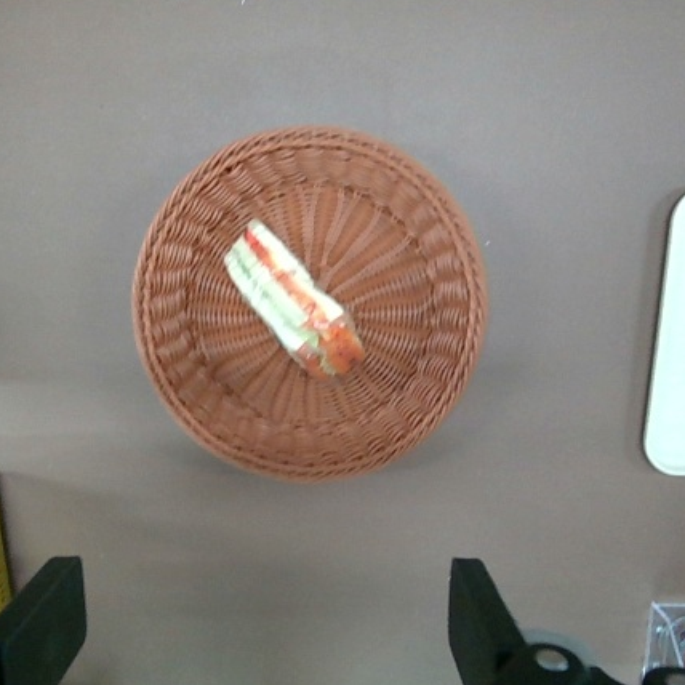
Question: The gripper needs to line up with the basket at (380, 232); what side-to-side move does that take?
(a) 6.8 cm to the right
(b) 6.8 cm to the left
Answer: (a)

Question: How far does the hand have to reach forward to get level with the basket?
(a) 23.9 cm
(b) 39.9 cm
Answer: (b)

Question: wrist camera vertical offset from the tool axis to the basket
(a) 10.6 cm up
(b) 10.6 cm down
Answer: (a)

